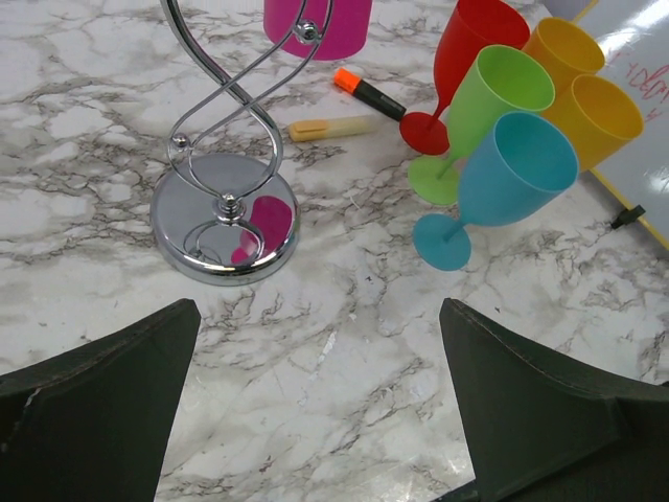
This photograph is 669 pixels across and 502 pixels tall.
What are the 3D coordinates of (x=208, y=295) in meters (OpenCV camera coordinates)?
(-0.121, 0.037, 0.383)

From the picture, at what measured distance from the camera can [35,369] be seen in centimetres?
8.4

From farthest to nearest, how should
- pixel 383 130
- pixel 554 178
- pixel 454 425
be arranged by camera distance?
pixel 383 130, pixel 454 425, pixel 554 178

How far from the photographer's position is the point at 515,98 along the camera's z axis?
41.8 cm

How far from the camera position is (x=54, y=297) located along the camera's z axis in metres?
0.348

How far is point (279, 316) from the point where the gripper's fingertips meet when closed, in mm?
251

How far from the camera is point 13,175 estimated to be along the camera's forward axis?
0.385m

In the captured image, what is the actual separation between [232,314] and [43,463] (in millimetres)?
315

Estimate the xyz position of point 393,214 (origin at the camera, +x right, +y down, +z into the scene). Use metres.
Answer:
(0.065, -0.048, 0.481)

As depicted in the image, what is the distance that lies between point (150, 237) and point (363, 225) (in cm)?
22.2

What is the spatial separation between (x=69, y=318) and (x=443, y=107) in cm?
45.6

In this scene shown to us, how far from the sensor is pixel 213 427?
13.25 inches

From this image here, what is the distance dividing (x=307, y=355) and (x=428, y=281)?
158 millimetres

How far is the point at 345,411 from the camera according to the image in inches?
14.54

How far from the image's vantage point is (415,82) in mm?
600

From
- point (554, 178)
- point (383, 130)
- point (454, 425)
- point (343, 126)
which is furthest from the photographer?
point (383, 130)

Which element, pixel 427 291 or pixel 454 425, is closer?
pixel 454 425

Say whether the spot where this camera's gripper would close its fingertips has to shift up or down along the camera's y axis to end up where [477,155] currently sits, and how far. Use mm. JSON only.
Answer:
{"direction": "up", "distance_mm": 106}

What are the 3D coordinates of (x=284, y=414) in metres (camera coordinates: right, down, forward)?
(-0.046, 0.138, 0.355)

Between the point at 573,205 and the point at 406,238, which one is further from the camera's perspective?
the point at 573,205

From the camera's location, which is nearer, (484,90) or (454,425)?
(484,90)

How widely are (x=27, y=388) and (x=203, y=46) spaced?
551 millimetres

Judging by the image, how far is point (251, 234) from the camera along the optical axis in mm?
402

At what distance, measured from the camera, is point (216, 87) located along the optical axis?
0.498 m

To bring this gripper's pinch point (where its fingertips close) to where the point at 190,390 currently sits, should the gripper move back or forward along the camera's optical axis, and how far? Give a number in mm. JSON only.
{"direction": "forward", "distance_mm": 195}

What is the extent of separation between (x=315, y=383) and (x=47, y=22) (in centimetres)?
51.4

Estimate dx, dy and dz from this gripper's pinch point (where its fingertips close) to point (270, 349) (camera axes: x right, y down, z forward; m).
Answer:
(-0.055, 0.067, 0.227)
